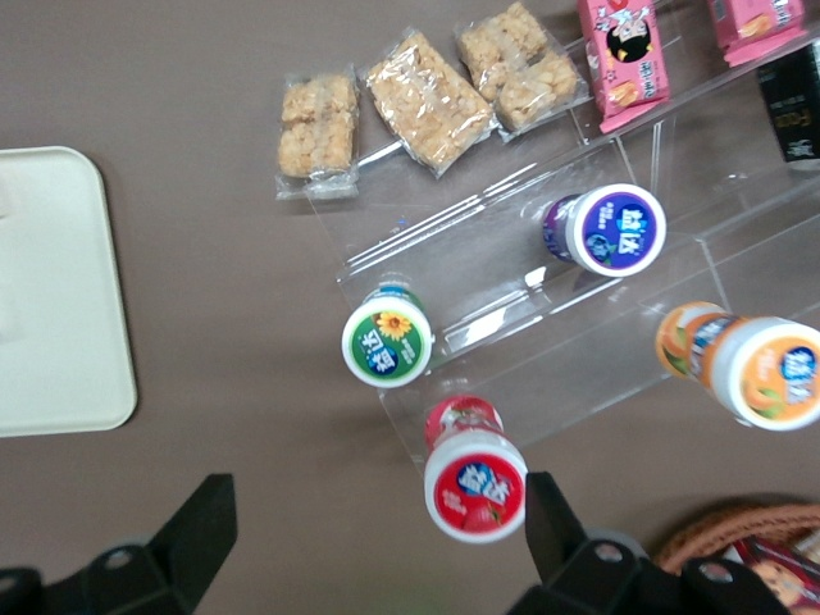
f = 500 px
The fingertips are 0.316 metres off the work surface.
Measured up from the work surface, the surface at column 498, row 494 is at 0.231 metres.
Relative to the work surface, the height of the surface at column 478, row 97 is 0.053 metres.
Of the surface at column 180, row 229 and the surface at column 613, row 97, the surface at column 180, row 229 is lower.
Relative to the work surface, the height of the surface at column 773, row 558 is 0.040 metres.
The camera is 0.461 metres above the work surface.
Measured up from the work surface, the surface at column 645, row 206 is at 0.170 metres.
